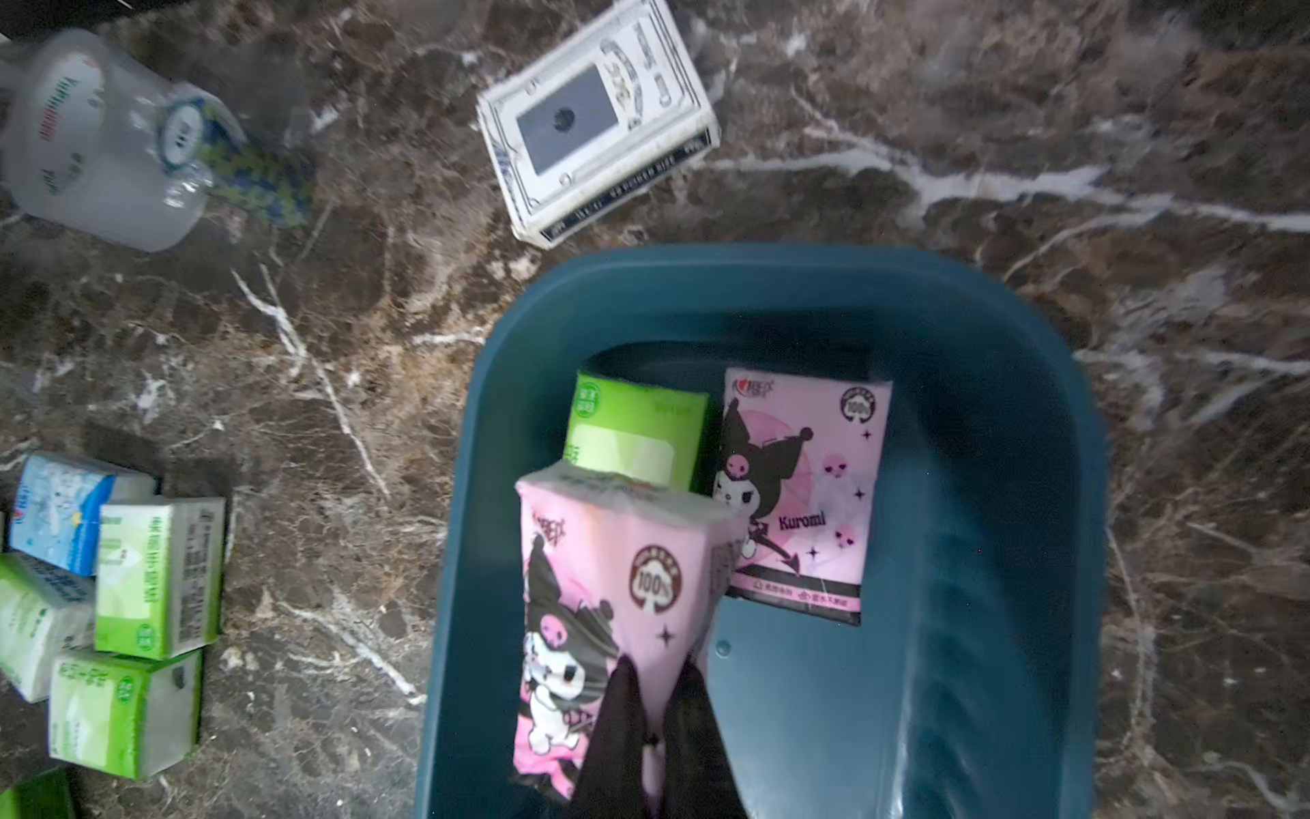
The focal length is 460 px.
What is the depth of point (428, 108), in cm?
24.1
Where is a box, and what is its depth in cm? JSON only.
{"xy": [161, 538], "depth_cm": 23.5}
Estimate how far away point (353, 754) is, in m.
0.23
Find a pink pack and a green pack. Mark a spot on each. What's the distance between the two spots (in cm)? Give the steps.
Pink pack: pixel (802, 428), depth ≈ 15.0 cm
Green pack: pixel (634, 428), depth ≈ 16.1 cm
Gap across the image ≈ 5.5 cm
Depth gap = 16.1 − 15.0 = 1.1 cm
Straight-line distance = √(gap across the image² + depth gap²) = √(5.5² + 1.1²) = 5.6 cm
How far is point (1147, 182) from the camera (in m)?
0.16
